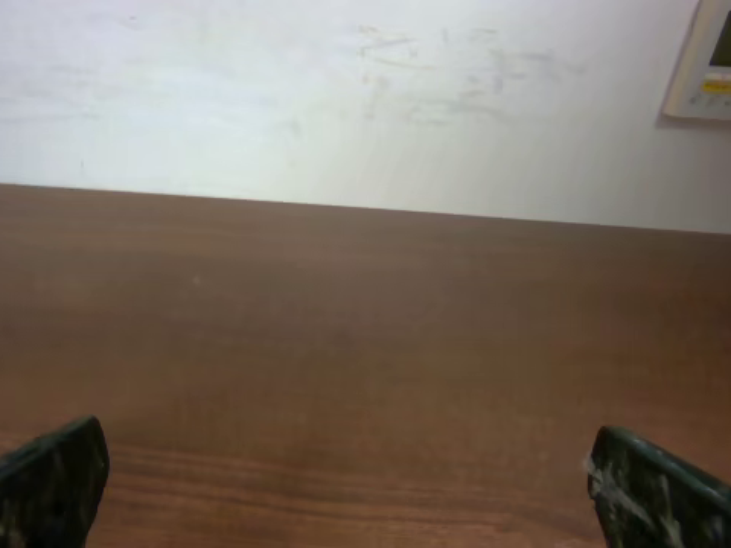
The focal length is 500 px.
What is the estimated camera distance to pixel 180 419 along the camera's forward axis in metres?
0.316

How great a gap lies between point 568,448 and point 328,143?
0.418 metres

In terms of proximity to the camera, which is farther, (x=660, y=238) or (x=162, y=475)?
(x=660, y=238)

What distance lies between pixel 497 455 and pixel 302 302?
0.209 meters

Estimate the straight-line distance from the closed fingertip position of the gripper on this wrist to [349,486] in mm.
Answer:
208

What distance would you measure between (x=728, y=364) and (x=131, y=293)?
0.510 metres

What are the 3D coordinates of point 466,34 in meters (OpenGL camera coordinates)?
(0.108, 0.256, -0.527)

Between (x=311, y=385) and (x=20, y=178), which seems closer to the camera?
(x=311, y=385)

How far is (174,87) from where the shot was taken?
55.8cm

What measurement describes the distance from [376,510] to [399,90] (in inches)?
17.45

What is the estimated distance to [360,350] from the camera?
38.9 cm

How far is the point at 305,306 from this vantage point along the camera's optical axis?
435mm

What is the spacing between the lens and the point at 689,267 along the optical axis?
0.555 meters

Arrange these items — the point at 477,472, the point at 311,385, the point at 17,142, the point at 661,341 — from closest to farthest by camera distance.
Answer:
the point at 477,472 → the point at 311,385 → the point at 661,341 → the point at 17,142

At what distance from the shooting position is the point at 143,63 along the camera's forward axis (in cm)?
54.5

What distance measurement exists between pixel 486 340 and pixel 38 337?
35.5 cm

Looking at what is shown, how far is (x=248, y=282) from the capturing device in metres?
0.463

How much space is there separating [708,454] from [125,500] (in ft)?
1.178

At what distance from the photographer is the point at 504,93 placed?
55.7cm

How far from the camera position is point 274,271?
0.483 metres

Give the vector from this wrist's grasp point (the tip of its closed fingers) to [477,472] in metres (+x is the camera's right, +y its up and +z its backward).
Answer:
(0.070, -0.085, -0.205)

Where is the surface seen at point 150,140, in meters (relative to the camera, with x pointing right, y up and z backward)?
(-0.261, 0.162, -0.589)

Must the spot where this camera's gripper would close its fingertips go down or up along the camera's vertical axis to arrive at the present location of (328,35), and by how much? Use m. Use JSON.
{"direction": "up", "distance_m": 0.292}

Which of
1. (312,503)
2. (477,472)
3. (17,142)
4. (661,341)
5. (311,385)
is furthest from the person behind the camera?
(17,142)

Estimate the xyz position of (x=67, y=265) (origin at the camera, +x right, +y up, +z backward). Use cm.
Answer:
(-28.5, 0.8, -46.3)

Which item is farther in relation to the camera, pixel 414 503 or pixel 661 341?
pixel 661 341

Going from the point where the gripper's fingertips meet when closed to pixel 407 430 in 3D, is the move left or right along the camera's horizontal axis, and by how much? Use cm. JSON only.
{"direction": "right", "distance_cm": 3.0}
